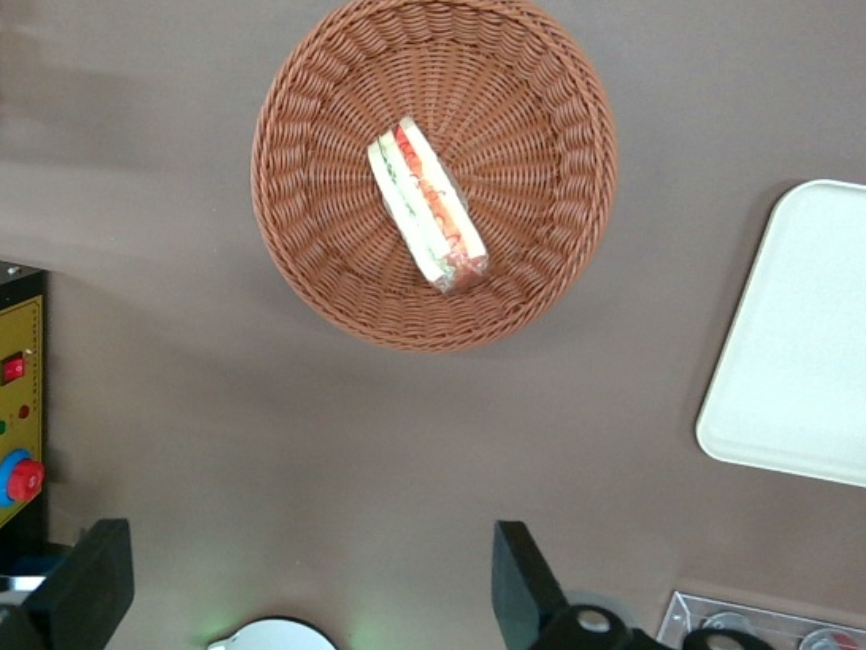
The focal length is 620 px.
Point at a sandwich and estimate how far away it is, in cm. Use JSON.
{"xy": [429, 206], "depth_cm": 46.5}
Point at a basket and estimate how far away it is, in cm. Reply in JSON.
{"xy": [327, 151], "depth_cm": 54.1}
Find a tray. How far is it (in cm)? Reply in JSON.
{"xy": [803, 343], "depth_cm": 55.2}
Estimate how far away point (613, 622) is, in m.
0.103
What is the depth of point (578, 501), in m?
0.625
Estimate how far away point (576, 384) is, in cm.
58.8
